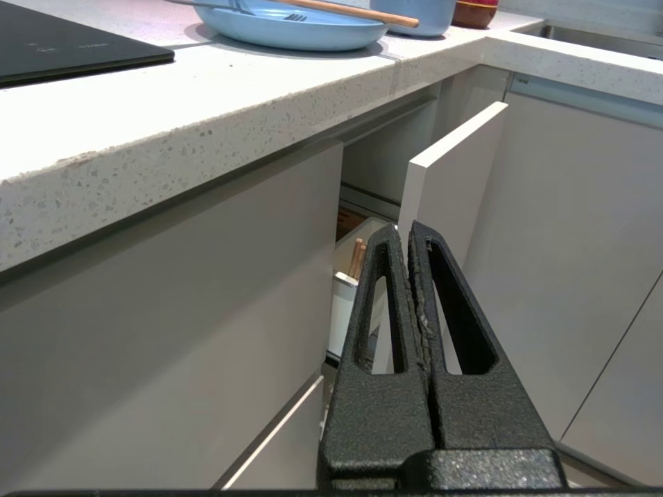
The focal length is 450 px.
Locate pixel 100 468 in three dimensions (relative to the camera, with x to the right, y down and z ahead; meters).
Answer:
(-0.169, 0.161, 0.341)

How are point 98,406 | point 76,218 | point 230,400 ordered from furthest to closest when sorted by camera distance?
point 230,400 > point 98,406 > point 76,218

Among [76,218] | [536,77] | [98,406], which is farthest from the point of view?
[536,77]

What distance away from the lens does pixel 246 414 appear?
1.643ft

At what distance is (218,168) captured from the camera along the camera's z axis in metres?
0.29

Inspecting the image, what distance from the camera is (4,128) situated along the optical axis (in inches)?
9.07

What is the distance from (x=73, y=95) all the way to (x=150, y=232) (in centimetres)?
8.9

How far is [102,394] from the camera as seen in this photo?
31.5 centimetres

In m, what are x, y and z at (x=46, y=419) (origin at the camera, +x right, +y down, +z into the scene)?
(-0.173, 0.104, 0.286)

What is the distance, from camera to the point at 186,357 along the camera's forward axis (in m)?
0.38

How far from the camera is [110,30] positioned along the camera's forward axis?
1.354 feet

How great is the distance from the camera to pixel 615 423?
0.84 metres

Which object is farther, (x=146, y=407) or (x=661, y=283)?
(x=661, y=283)

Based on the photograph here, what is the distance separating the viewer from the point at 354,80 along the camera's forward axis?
1.270 ft

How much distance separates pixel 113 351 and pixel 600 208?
67.8cm

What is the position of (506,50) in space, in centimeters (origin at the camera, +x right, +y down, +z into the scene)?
(24.9, -28.5, 63.6)

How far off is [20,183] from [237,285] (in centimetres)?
21.3

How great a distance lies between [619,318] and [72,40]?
2.733ft

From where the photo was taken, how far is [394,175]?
30.43 inches

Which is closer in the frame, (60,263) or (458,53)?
(60,263)

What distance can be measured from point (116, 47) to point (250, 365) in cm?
30.3

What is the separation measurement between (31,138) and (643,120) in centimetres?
68.1
